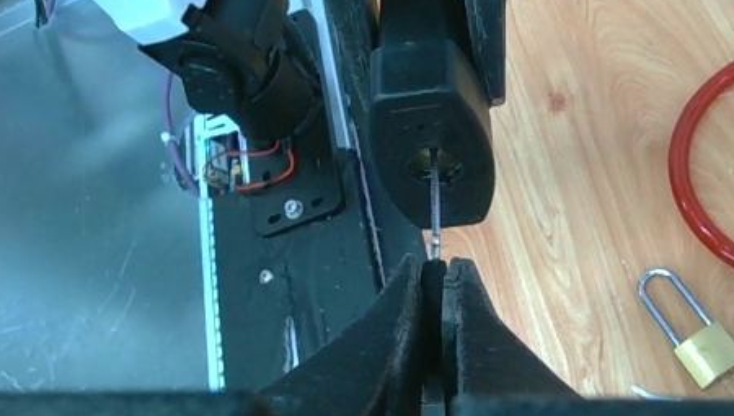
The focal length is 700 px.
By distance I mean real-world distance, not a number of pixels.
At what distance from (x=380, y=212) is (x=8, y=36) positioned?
0.499 m

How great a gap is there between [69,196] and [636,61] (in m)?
0.475

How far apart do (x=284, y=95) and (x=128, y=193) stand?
0.182 m

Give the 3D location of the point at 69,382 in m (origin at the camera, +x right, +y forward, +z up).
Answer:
(-0.212, 0.547, -0.126)

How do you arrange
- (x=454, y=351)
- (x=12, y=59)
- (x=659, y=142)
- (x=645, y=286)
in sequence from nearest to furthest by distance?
(x=454, y=351) < (x=645, y=286) < (x=659, y=142) < (x=12, y=59)

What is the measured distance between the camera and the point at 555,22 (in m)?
0.501

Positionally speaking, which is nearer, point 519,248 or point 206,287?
point 519,248

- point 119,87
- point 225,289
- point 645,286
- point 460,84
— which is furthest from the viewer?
point 119,87

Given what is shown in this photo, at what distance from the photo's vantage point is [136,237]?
581mm

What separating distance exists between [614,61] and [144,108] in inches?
15.89

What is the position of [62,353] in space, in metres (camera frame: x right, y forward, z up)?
(-0.222, 0.561, -0.107)

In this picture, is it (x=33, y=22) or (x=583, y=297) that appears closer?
(x=583, y=297)

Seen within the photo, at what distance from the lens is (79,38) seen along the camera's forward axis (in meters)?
0.727

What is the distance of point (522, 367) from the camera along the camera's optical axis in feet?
0.285

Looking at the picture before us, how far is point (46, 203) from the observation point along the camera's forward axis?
0.642m

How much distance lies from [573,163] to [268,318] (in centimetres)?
23.2

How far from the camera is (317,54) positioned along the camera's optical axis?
0.573 meters

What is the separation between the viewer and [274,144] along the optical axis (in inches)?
21.33

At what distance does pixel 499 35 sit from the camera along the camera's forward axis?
16.7 cm

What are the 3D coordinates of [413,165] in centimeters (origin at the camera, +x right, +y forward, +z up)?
(1.2, 16.8, 1.0)

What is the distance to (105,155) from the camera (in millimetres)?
638

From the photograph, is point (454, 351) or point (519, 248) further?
point (519, 248)

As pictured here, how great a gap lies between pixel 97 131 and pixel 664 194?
1.598ft
